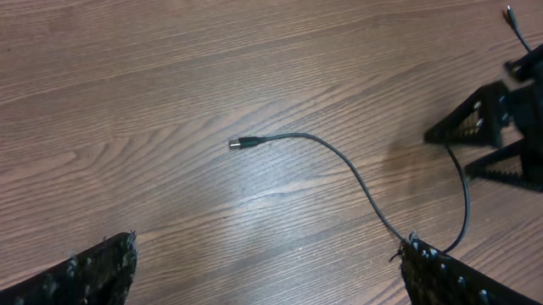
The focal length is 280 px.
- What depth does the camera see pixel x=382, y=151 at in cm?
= 40.5
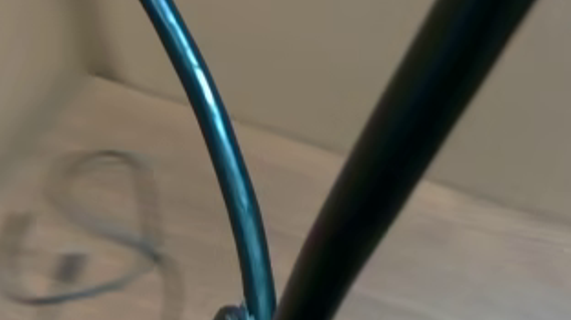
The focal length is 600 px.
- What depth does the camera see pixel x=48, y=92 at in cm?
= 76.7
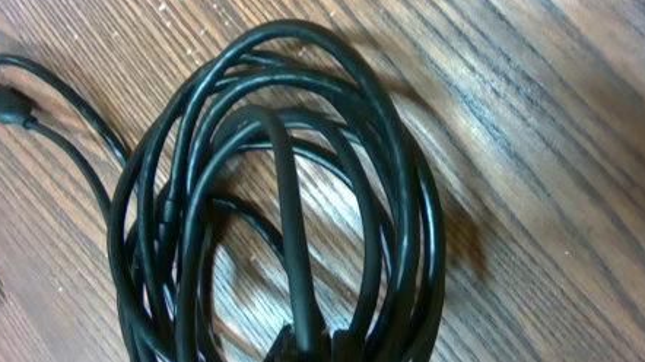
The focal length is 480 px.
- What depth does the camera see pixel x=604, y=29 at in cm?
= 11.3
